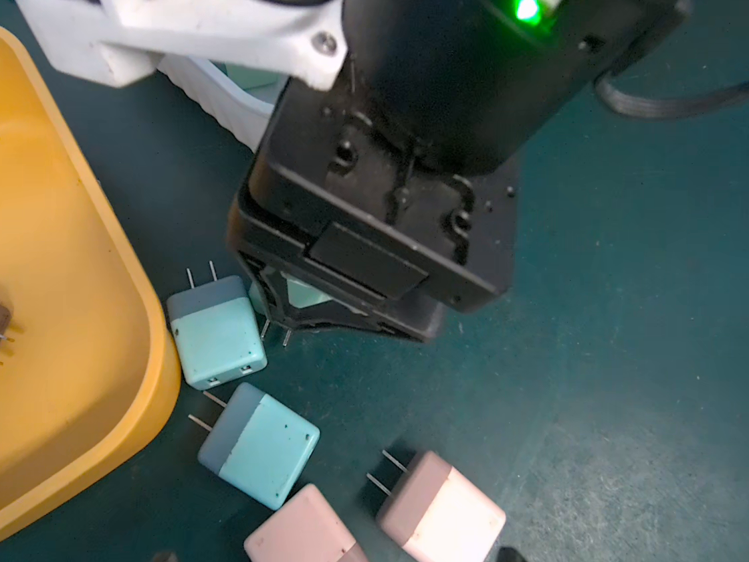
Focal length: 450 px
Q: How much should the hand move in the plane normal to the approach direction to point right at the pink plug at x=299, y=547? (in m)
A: left 0.016 and down 0.091
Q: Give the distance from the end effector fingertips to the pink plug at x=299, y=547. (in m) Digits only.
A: 0.113
